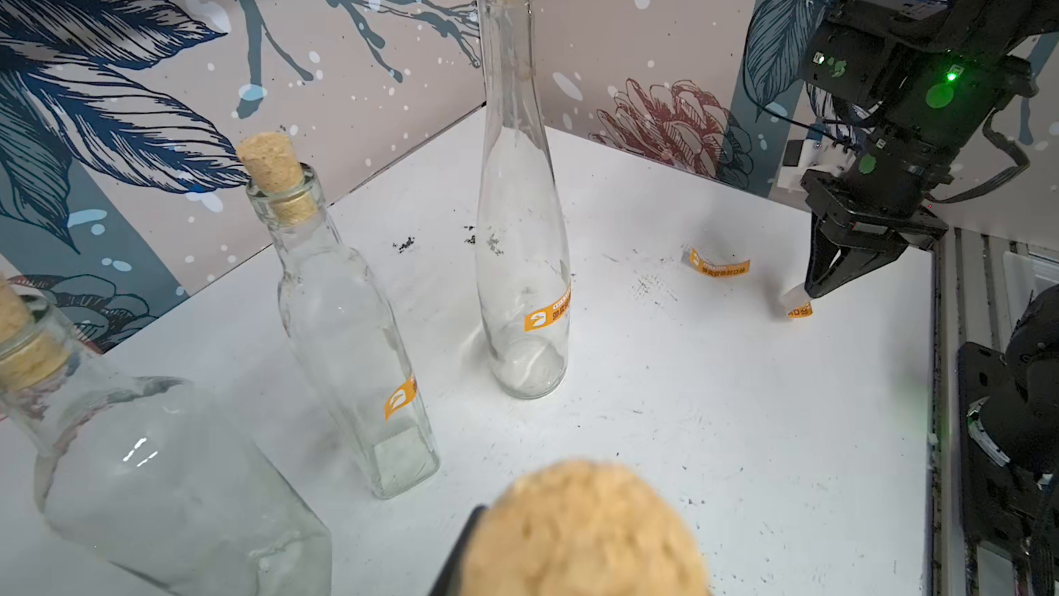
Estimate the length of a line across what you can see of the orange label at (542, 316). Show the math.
True size ≈ 4.1 cm
Edges: (524, 329), (569, 300)
Apparent size = √((569 - 524)² + (329 - 300)²) = 54 px
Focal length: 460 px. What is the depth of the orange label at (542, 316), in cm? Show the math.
Distance from the camera = focal length · true size / apparent size = 460 · 4.1 / 54 = 34.9 cm
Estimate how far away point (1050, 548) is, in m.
0.33
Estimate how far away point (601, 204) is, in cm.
64.0
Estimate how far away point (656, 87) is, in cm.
71.5
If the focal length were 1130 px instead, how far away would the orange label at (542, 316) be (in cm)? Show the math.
Distance from the camera = focal length · true size / apparent size = 1130 · 4.1 / 54 = 85.8 cm
